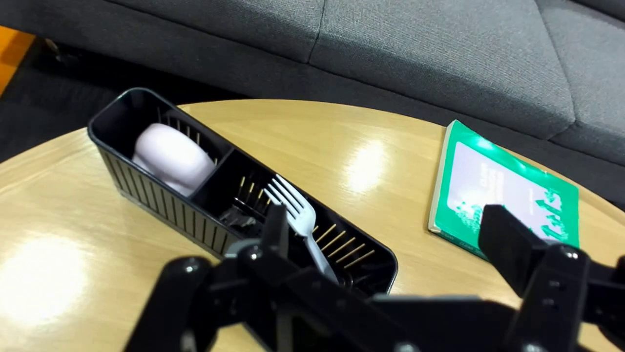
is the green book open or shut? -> shut
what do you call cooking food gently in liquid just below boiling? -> simmering
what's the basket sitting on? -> a light wooden table
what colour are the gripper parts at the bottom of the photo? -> black
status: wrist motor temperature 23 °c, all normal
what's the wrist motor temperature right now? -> 23 °c
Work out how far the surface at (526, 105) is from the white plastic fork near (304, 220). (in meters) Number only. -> 0.843
